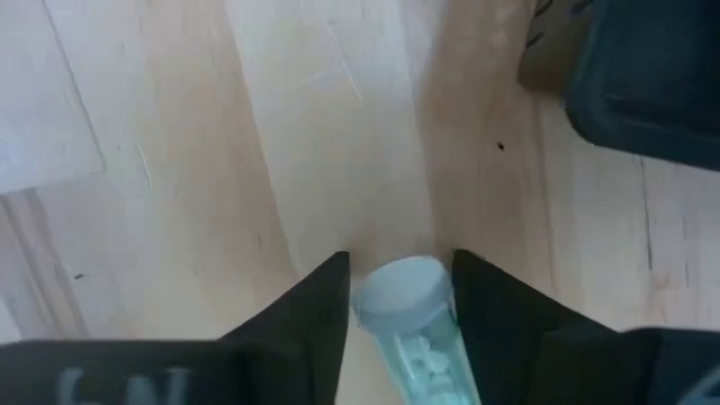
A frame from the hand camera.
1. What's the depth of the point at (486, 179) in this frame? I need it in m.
approximately 0.107 m
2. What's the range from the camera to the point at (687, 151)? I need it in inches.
approximately 2.2 in
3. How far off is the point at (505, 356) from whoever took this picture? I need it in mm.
approximately 70 mm
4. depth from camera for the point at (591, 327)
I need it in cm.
approximately 6.1 cm
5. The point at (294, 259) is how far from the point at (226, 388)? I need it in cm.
approximately 7.5 cm
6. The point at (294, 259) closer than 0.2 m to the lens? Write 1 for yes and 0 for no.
1
